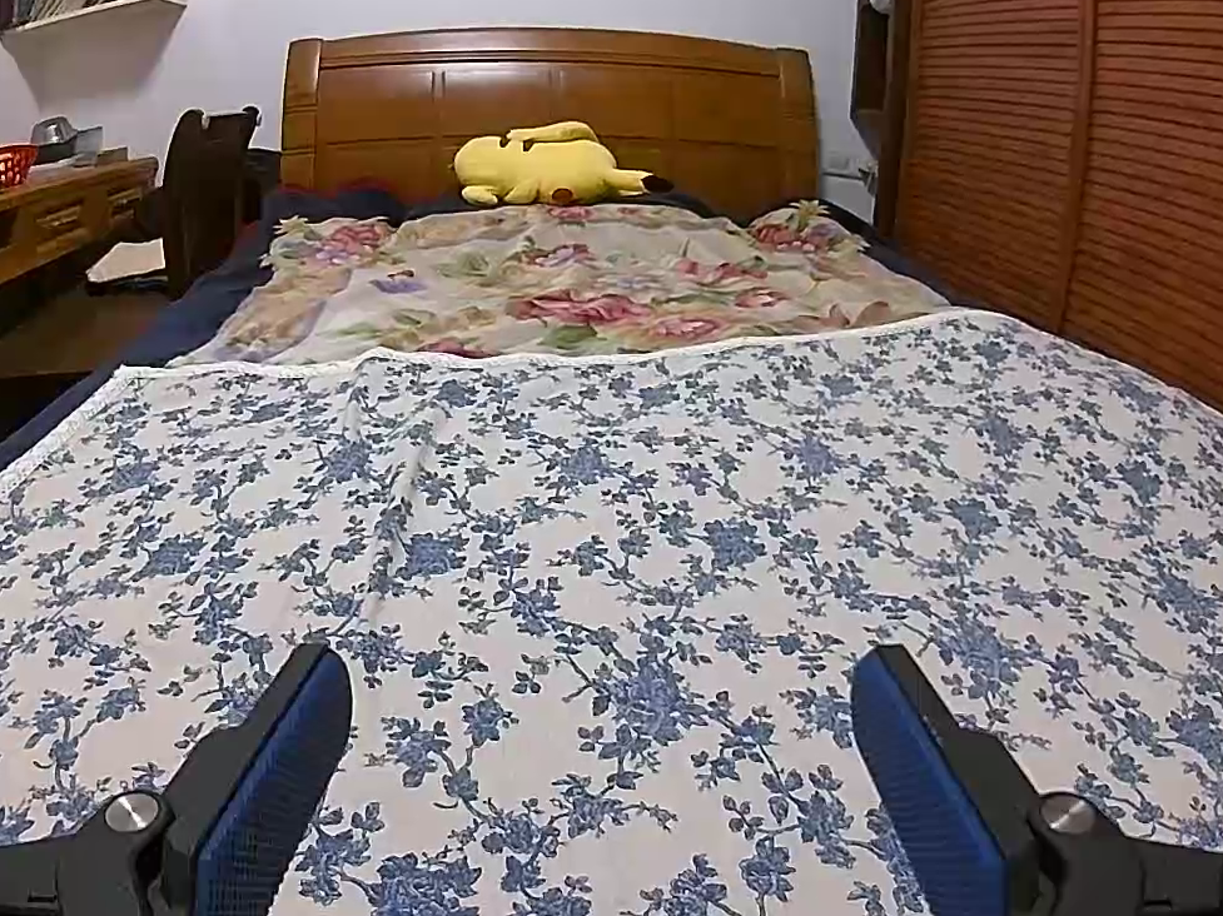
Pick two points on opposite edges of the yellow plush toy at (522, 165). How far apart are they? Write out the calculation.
True span ≈ 38.0 cm
Edges: (453, 171), (616, 159)
Apparent span = √((616 - 453)² + (171 - 159)²) = 163 px
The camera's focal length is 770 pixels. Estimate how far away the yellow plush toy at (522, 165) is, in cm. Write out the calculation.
Depth = focal length × true span / apparent span = 770 × 38.0 / 163 = 179.5 cm
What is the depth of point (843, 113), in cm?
195.4
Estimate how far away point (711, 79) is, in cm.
182.9
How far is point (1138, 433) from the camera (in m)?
0.692
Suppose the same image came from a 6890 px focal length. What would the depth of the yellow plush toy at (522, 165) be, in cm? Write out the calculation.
Depth = focal length × true span / apparent span = 6890 × 38.0 / 163 = 1606.3 cm
